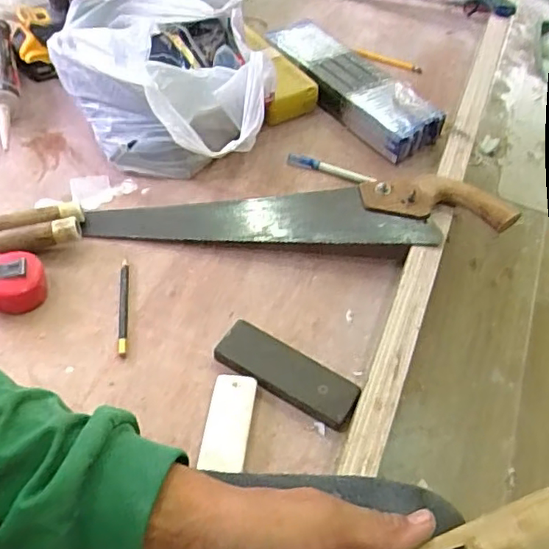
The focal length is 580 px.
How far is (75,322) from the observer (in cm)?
63.4

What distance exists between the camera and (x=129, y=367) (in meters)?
0.603

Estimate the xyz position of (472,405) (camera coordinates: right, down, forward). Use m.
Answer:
(0.350, 0.231, 1.029)

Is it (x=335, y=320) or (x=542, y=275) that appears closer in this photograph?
(x=335, y=320)

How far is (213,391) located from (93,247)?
0.801ft

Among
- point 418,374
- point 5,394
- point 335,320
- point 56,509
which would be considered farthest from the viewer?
point 418,374

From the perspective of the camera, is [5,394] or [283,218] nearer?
[5,394]

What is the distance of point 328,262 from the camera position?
0.719 meters

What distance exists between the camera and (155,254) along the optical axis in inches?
27.63

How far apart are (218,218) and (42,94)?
1.273 ft

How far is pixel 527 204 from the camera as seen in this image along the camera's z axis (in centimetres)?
139.7

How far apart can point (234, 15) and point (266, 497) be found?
0.661 metres

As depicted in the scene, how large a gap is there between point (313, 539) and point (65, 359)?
0.380 meters

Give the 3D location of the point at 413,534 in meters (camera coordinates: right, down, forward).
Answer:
(0.079, 0.147, 0.330)

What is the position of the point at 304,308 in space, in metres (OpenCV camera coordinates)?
(0.035, 0.040, 0.674)

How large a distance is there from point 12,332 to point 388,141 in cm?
56.1

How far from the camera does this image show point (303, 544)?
30.6 centimetres

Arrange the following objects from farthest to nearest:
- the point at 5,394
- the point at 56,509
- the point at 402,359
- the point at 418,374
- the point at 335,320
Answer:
1. the point at 418,374
2. the point at 335,320
3. the point at 402,359
4. the point at 5,394
5. the point at 56,509

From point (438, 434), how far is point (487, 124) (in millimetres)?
986

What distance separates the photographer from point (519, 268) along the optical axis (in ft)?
4.132

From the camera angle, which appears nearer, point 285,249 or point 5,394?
point 5,394

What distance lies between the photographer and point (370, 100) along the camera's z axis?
87.9 cm

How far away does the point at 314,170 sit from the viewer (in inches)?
32.52
